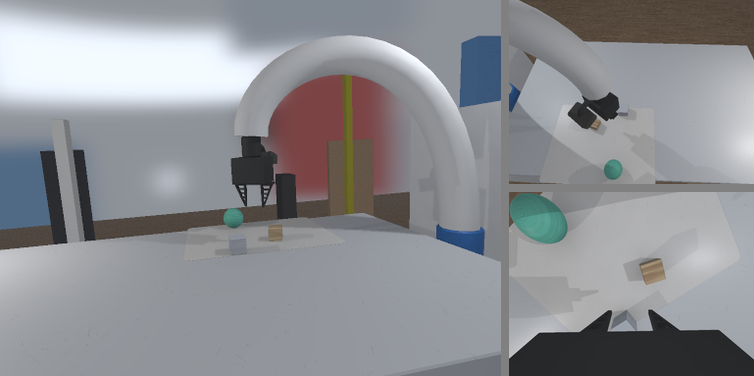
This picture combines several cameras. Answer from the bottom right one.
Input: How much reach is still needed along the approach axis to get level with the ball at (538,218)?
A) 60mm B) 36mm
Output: B)
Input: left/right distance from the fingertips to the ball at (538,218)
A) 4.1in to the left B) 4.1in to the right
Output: A)
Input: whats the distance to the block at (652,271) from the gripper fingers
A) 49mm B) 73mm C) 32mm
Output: B)
